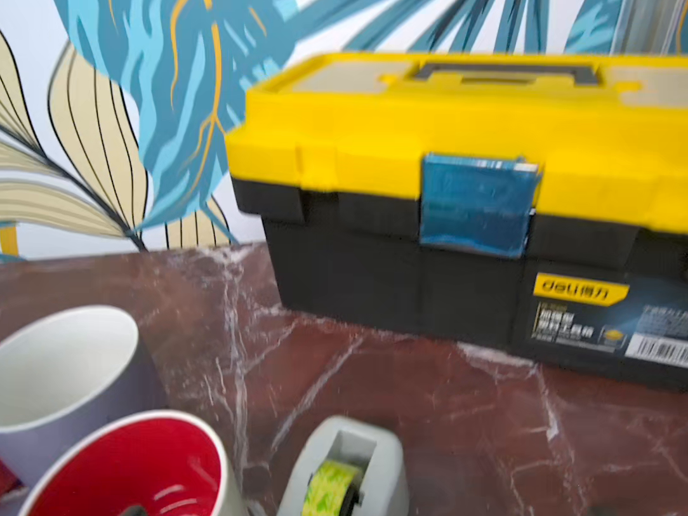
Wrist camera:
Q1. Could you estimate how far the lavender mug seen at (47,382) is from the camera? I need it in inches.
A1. approximately 10.7 inches

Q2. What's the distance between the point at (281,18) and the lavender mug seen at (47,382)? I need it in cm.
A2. approximately 34.0 centimetres

